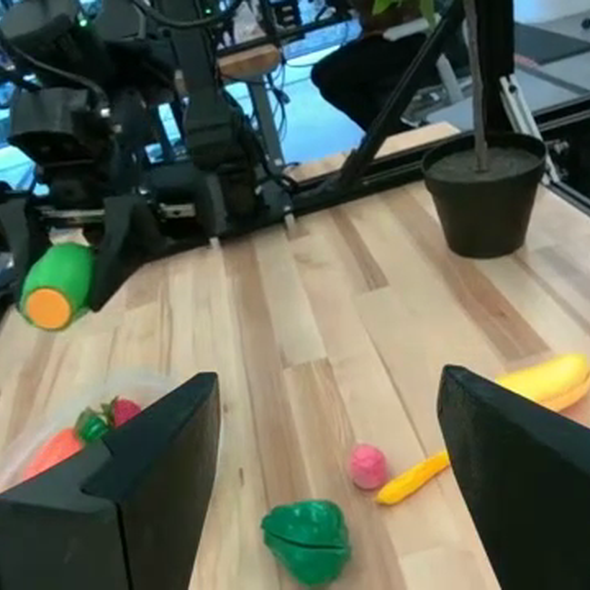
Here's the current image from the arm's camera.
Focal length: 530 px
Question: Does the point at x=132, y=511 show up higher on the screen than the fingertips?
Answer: No.

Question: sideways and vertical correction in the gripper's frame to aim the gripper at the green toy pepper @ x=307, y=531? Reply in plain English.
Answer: Move 0.3 inches right and 7.2 inches down.

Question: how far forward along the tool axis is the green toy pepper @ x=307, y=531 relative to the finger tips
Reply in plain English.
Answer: Around 6.1 inches forward.

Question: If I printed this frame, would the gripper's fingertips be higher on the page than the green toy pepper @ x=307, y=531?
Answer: Yes.

